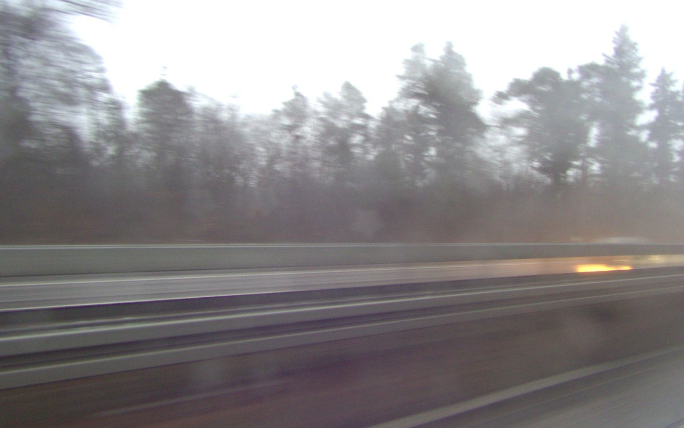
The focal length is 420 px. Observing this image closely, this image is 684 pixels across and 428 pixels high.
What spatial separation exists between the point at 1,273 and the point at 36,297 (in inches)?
14.0

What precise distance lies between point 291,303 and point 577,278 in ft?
15.0

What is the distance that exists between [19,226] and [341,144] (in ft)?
99.5

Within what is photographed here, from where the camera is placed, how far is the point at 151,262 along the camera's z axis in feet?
10.00

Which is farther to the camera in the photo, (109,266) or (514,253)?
(514,253)

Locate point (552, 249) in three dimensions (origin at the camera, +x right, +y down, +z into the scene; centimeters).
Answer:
(288, 47, 583)

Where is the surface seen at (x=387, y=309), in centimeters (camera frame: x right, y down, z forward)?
(44, 89, 406)

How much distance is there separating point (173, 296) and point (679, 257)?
971 centimetres

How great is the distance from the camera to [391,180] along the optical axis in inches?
1375

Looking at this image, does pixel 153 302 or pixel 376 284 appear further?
pixel 376 284

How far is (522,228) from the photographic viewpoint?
4695 cm

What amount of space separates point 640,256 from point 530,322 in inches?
144

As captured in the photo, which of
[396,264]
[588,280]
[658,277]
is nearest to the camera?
[396,264]

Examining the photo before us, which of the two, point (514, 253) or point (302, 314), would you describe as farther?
point (514, 253)

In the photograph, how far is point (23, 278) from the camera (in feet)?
8.79

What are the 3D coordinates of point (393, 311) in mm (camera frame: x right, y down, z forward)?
(509, 936, 4138)

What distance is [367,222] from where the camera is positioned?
1328 inches

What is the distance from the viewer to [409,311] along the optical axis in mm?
4168

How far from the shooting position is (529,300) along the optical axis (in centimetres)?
530

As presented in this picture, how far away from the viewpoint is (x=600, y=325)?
527 centimetres

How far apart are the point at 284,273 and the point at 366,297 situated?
0.93 m

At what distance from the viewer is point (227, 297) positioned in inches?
149

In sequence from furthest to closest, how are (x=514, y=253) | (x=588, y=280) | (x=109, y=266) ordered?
(x=588, y=280), (x=514, y=253), (x=109, y=266)
